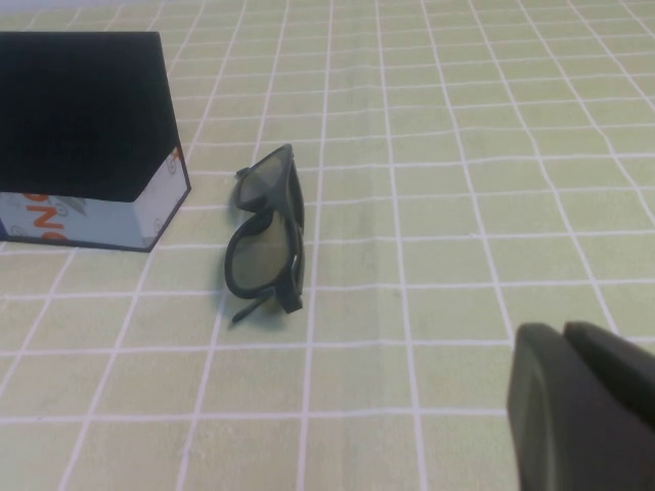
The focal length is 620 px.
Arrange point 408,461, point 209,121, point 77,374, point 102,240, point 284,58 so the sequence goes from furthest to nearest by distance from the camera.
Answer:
point 284,58 → point 209,121 → point 102,240 → point 77,374 → point 408,461

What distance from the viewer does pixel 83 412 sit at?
288 mm

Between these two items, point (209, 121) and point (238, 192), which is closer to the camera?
point (238, 192)

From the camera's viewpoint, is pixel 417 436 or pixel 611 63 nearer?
pixel 417 436

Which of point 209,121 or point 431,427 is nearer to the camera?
point 431,427

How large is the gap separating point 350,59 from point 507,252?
30.8 centimetres

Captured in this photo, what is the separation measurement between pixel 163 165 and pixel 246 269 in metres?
0.091

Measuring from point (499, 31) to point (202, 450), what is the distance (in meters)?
0.519

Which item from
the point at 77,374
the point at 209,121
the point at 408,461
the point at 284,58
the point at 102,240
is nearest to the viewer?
the point at 408,461

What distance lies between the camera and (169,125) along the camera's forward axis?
1.293 feet

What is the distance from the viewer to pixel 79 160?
0.380 m

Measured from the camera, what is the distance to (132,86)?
0.372 meters

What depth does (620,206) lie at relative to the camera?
1.251 feet

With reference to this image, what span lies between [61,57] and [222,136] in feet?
0.460

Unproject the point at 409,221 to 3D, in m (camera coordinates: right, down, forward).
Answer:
(0.053, -0.023, 0.385)

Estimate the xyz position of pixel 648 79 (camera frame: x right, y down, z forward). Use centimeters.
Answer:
(26.8, -14.9, 52.0)

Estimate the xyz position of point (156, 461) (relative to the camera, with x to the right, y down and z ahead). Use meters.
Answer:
(-0.072, 0.086, 0.266)

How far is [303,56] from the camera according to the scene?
604 millimetres

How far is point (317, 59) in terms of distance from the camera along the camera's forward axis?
0.595 meters

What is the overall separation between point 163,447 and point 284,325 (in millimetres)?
85

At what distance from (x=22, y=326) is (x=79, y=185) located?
0.290 feet

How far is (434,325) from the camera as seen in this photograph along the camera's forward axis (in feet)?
1.036

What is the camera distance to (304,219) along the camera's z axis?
0.394 meters
